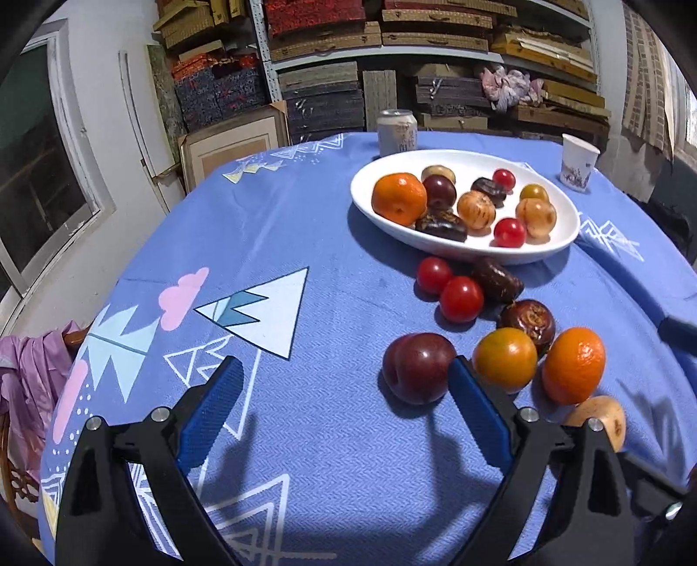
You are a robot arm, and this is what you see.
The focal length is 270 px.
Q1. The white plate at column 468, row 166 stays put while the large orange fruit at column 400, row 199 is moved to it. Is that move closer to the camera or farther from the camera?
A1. Farther

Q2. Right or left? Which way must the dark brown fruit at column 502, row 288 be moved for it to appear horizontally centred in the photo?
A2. Left

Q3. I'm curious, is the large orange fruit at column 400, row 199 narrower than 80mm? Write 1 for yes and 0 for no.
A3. 1

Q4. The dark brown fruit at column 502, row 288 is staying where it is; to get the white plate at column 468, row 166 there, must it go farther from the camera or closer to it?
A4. Closer

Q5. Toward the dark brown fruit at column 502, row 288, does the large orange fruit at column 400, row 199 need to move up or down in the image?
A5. Down

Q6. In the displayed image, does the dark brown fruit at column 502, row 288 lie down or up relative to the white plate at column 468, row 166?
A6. Down

